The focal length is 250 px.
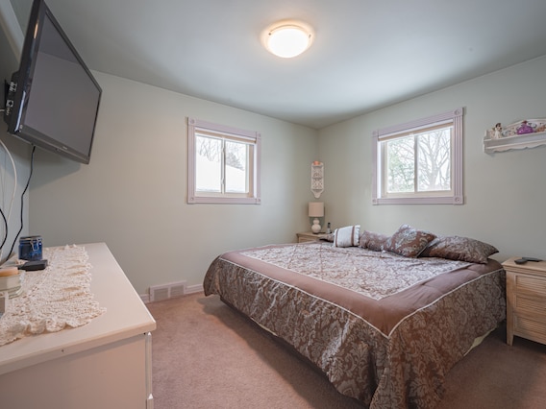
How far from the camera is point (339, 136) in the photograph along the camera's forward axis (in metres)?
4.30

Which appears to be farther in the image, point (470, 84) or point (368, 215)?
point (368, 215)

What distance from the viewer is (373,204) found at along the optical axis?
376cm

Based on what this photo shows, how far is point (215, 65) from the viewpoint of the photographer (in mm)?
2605

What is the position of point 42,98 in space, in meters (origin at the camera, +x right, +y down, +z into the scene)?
(-1.30, -0.60, 1.44)

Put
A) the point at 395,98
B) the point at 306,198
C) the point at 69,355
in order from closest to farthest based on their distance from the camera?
the point at 69,355
the point at 395,98
the point at 306,198

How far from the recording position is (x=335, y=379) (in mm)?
1279

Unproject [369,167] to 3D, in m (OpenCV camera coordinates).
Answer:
(1.48, -0.56, 3.80)

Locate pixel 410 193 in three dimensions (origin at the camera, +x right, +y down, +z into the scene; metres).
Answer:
(1.90, -0.15, 3.43)

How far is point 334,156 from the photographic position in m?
4.40

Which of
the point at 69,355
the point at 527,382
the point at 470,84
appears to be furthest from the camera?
the point at 470,84

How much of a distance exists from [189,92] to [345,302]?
10.0ft

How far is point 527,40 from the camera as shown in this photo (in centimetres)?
215

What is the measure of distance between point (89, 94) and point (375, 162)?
3.46 meters

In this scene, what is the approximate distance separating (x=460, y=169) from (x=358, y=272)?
6.52ft

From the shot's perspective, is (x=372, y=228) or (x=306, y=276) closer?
(x=306, y=276)

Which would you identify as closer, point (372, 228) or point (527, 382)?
point (527, 382)

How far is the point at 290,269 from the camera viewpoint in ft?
6.88

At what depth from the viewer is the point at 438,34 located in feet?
6.78

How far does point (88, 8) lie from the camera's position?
1.87 meters

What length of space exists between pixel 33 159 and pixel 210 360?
7.90ft

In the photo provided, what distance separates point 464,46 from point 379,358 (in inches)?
105

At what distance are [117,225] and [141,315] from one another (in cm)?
244
